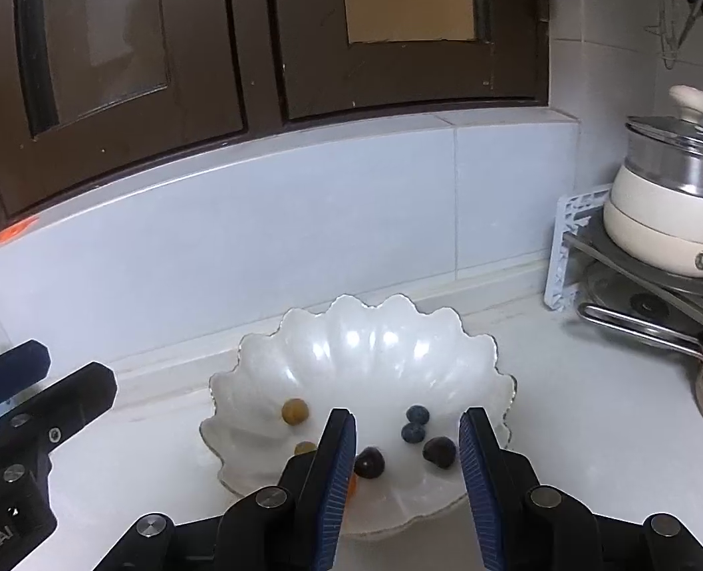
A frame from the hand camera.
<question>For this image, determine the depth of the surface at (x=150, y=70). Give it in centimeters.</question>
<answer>The surface at (x=150, y=70) sits about 37.3 centimeters away.</answer>
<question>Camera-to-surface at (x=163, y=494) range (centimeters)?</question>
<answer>Maybe 35.0 centimeters.</answer>
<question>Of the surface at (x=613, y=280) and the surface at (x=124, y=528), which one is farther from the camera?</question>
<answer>The surface at (x=613, y=280) sits farther back.</answer>
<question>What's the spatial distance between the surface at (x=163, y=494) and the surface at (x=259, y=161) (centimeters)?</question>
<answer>I get 34.9 centimeters.</answer>
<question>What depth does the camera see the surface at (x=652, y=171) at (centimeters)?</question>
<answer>Maybe 31.8 centimeters.</answer>
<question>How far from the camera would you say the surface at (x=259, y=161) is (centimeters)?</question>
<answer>Close to 38.7 centimeters.</answer>
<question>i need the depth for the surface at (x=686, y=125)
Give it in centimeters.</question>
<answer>Somewhere near 28.6 centimeters.</answer>
